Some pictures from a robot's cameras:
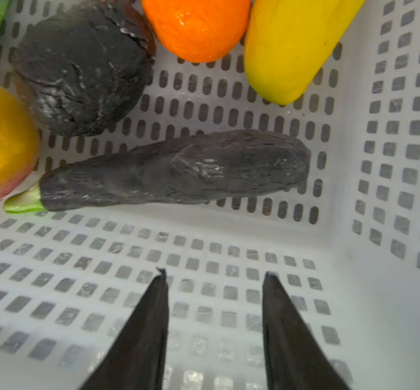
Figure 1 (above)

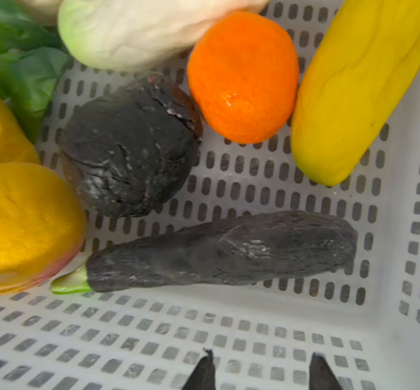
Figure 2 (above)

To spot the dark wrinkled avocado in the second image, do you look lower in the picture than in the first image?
yes
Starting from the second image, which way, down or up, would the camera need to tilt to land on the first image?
down
